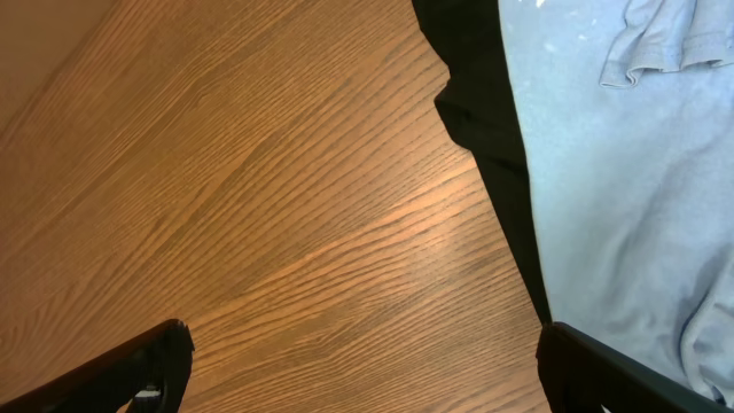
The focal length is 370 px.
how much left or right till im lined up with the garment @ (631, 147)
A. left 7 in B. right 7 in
B. right 7 in
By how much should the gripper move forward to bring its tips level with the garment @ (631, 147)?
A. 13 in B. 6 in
B. 6 in
